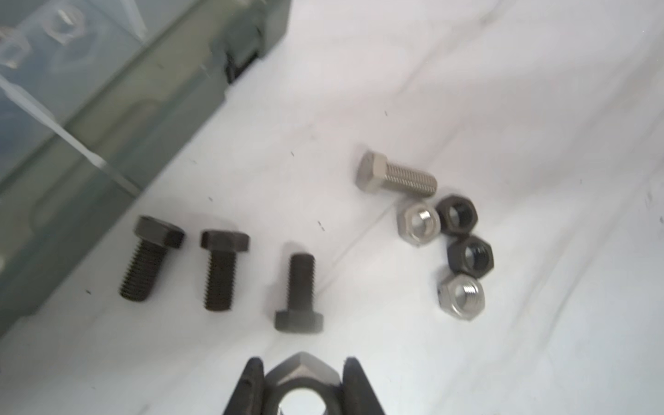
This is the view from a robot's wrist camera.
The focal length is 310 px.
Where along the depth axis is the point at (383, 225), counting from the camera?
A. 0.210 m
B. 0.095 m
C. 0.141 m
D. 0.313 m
A
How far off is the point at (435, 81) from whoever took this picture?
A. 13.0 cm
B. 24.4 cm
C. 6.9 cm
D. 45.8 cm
B
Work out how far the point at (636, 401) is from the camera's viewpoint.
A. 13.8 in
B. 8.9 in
B
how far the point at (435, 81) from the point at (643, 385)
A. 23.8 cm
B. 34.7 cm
A
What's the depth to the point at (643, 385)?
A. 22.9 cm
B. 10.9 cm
A
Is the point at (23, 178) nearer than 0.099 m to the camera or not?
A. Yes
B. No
B
